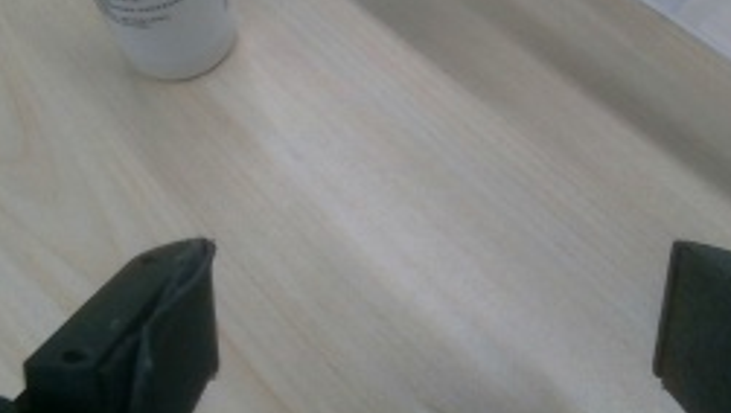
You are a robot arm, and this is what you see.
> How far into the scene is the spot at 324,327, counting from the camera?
140 mm
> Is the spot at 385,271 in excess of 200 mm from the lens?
nope
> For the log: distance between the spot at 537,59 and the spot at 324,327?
91 mm
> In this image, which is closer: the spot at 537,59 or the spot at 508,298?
the spot at 508,298
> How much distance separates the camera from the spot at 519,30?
174 mm
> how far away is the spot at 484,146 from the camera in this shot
158 mm
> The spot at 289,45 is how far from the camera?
174 mm
